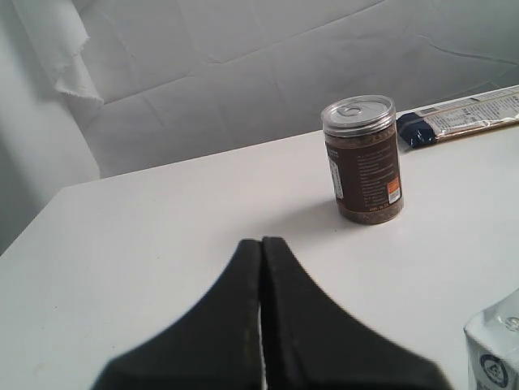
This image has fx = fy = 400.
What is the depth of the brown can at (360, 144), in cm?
41.3
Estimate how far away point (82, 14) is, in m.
0.748
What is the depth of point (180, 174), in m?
0.643
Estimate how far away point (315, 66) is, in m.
0.816
